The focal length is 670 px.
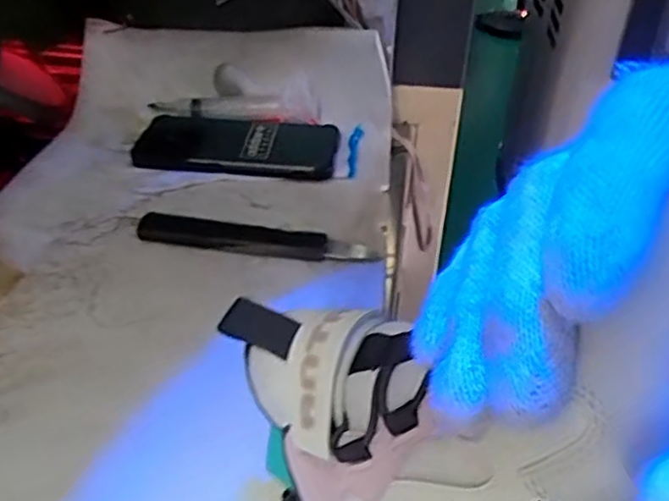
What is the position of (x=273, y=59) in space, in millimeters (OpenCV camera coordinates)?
(-57, -178, 624)

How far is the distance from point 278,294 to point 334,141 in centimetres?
19.9

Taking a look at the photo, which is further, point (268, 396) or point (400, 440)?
point (268, 396)

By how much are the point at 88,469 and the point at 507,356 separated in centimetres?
24.5

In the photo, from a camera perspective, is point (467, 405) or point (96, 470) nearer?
point (467, 405)

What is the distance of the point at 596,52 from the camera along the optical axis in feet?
2.234

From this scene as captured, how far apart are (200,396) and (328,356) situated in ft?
0.510

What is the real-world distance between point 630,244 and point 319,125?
0.485 m

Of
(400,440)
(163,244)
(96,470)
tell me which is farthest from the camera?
(163,244)

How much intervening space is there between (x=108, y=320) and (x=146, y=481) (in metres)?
0.123

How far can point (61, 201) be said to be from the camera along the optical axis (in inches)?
19.93

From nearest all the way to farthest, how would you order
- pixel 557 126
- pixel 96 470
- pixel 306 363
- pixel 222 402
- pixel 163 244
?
pixel 306 363 → pixel 96 470 → pixel 222 402 → pixel 163 244 → pixel 557 126

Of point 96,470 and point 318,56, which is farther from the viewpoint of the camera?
point 318,56

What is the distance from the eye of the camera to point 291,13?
0.615 m

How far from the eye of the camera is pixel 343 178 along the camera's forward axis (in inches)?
21.74

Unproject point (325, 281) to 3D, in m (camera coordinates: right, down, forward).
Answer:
(-0.006, 0.020, 0.440)

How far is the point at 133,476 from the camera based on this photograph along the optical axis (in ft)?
1.036

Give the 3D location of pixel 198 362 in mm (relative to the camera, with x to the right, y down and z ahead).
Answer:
(-76, 63, 377)

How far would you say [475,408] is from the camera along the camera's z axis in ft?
0.510

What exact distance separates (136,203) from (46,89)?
1.080 feet

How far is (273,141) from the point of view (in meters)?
0.568

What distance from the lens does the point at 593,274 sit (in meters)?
0.126

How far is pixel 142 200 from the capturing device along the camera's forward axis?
51.6cm
